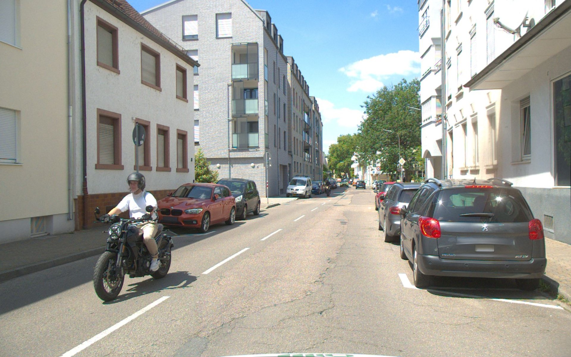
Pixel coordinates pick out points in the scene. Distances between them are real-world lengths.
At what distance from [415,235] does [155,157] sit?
48.3ft

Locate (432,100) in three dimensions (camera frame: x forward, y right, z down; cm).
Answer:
(2724, 810, -405)

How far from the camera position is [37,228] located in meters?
12.7

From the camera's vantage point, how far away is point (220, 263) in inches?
331

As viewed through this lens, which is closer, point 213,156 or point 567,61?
point 567,61

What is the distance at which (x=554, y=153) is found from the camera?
11.1 metres

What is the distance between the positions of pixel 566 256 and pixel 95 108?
13207mm

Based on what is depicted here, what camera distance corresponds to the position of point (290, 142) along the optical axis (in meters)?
56.9

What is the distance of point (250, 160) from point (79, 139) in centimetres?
2681

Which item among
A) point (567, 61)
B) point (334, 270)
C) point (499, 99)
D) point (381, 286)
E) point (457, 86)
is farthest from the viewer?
point (457, 86)

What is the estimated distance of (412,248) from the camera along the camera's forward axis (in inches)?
304

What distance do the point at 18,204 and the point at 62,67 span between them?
4.00 m

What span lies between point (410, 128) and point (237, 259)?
69930 millimetres

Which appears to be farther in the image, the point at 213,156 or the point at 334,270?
the point at 213,156

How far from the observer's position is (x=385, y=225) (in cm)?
1256

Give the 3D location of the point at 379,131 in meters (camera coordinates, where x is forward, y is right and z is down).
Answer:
(78.35, 14.49, -6.86)

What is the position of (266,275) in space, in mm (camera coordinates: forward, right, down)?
(7251, -350, 1439)

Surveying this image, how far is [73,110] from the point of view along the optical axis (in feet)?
45.8

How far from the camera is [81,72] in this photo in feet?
46.9

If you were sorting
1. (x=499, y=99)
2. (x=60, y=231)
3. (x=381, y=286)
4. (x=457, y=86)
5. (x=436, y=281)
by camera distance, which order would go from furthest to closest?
(x=457, y=86) > (x=499, y=99) > (x=60, y=231) > (x=436, y=281) > (x=381, y=286)

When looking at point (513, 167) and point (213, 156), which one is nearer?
point (513, 167)

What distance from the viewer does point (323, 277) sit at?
724 centimetres

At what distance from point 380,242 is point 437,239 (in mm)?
5457
